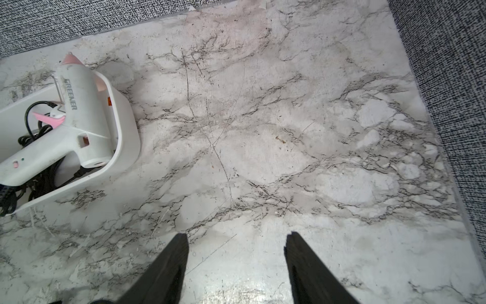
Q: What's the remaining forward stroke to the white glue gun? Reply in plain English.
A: It's 0.146 m.
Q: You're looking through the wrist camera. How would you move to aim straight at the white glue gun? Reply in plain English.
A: 0.211 m to the left and 0.003 m up, then it's aligned.
